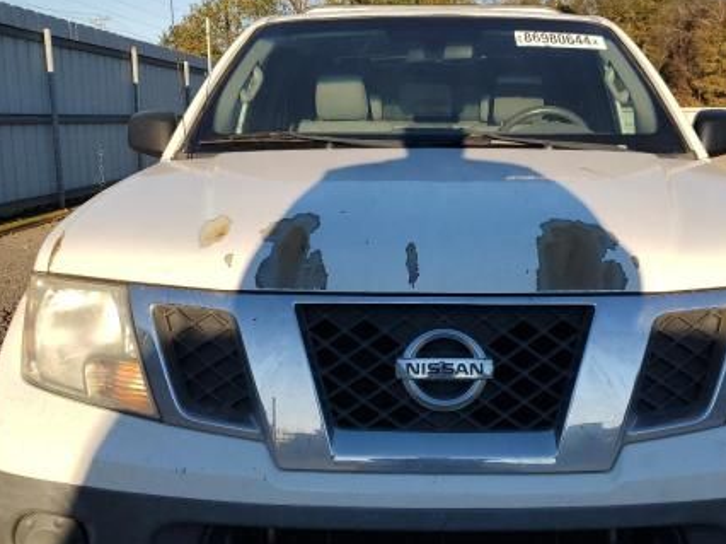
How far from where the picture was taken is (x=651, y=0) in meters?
59.6

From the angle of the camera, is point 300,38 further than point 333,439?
Yes

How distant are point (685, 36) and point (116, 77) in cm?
4862

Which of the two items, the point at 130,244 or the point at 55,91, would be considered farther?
the point at 55,91

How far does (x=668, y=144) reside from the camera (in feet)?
10.0

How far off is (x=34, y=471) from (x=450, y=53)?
225cm

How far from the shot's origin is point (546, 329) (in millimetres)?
1770

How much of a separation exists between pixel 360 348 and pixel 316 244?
10.0 inches

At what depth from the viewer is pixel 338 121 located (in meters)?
3.36

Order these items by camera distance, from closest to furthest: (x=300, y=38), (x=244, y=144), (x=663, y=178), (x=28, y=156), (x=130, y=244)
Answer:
(x=130, y=244) → (x=663, y=178) → (x=244, y=144) → (x=300, y=38) → (x=28, y=156)

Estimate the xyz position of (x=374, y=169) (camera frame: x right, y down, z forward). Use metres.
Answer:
(0.03, -0.28, 2.44)

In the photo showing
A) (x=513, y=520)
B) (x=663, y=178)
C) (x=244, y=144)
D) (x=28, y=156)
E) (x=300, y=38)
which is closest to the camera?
(x=513, y=520)

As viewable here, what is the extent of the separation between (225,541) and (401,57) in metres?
2.19

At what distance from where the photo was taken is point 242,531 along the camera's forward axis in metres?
1.81

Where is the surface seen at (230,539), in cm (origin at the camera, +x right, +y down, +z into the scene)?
(-27, 55, 182)

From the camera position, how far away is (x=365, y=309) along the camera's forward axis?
1793 millimetres

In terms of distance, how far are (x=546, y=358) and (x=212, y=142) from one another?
170cm

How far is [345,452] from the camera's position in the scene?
5.68 ft

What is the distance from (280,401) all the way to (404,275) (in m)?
0.35

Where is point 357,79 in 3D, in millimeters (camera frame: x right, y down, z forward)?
(-20, -733, 3456)

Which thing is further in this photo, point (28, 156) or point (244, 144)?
point (28, 156)

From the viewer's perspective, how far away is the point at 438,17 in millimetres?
3533

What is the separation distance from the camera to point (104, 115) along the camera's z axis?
15521 millimetres
